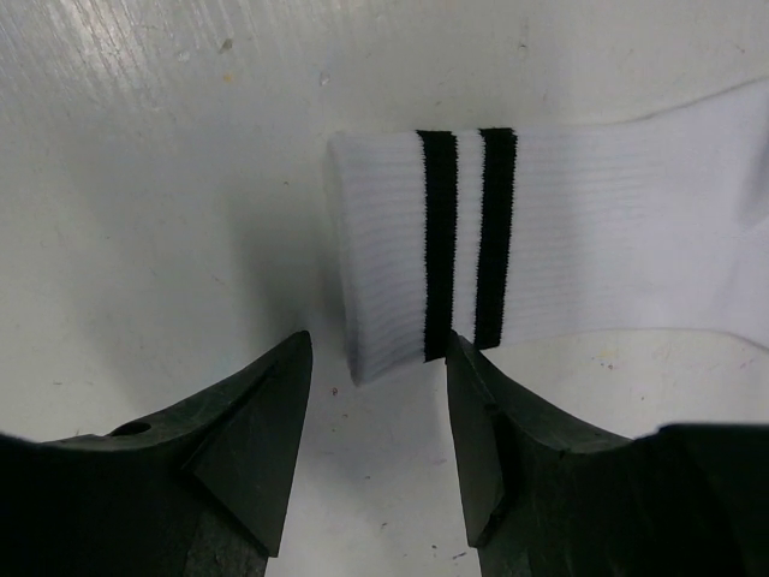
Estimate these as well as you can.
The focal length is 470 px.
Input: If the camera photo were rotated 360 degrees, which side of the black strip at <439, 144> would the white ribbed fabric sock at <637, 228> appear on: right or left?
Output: right
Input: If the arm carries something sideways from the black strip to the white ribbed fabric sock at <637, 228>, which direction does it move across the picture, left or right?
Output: right
